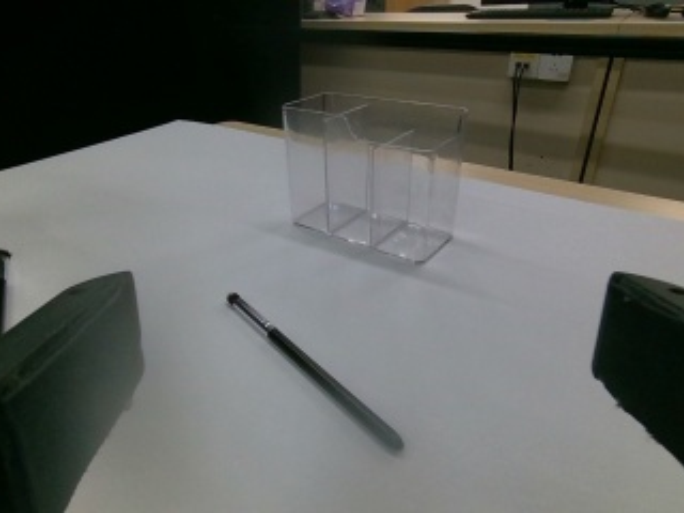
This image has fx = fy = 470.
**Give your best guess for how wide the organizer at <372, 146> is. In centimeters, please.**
I'd estimate 13.3 centimeters.

